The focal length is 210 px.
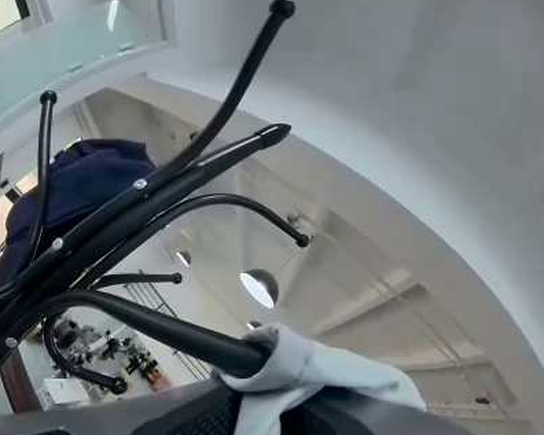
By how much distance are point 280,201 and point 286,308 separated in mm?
3256

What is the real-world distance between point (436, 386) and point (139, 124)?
738.2 cm

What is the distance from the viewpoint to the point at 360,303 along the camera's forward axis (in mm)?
3277

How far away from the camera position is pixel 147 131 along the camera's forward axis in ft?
12.649

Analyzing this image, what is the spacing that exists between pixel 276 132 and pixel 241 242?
4448 mm

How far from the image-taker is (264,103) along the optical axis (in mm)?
981

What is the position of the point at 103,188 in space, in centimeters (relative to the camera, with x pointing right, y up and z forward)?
(-16.5, 3.7, 17.6)

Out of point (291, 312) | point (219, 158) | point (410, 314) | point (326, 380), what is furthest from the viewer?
point (291, 312)

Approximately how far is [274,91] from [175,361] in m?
5.623

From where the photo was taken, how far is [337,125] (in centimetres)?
97.2

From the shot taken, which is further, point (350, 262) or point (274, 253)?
point (274, 253)

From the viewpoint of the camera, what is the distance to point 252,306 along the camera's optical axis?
533.8cm

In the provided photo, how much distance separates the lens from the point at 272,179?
320.3cm

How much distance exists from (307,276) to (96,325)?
18.339 feet

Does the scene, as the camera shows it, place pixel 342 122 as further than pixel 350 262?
No

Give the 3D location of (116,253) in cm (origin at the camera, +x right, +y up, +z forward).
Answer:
(-14.9, -2.8, 16.8)

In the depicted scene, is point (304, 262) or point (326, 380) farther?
point (304, 262)

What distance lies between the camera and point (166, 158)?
420.4cm

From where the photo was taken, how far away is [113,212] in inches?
6.29

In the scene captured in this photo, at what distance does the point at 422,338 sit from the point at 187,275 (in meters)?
6.154

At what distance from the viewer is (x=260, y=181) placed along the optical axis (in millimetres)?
3414

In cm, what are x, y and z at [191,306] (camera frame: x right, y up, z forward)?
(-237.3, -254.8, 542.3)

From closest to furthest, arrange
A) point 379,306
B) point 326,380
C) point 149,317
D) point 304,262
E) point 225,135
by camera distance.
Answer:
point 326,380 < point 149,317 < point 225,135 < point 379,306 < point 304,262
